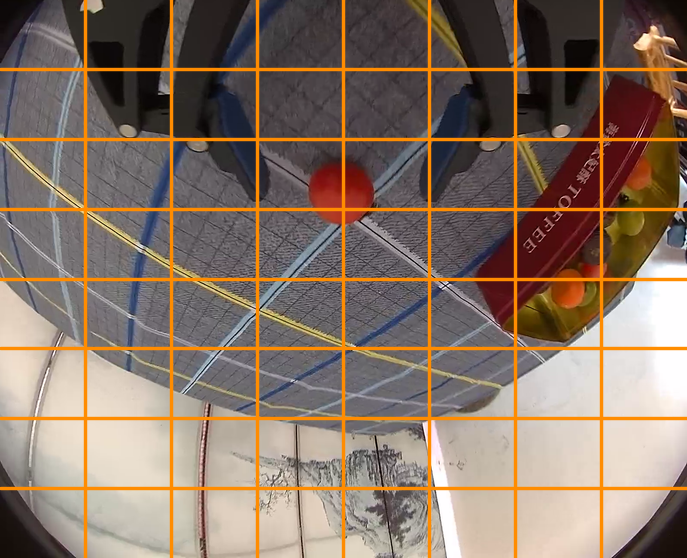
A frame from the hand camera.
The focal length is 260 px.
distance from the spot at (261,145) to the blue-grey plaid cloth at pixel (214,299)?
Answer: 13.0 centimetres
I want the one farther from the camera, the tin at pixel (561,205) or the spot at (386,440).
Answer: the spot at (386,440)
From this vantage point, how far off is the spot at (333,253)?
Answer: 17.0 centimetres
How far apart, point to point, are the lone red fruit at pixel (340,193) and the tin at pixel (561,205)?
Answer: 14.8 centimetres
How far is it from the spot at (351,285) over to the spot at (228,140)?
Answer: 13.9 centimetres
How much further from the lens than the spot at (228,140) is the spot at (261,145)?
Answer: 4.7 centimetres
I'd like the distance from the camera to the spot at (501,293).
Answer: 16.6 centimetres
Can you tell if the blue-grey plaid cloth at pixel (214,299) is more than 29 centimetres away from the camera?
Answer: no
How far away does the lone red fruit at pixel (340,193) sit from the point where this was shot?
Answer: 11.6 centimetres
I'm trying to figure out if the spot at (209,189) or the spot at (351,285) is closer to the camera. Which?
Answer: the spot at (209,189)
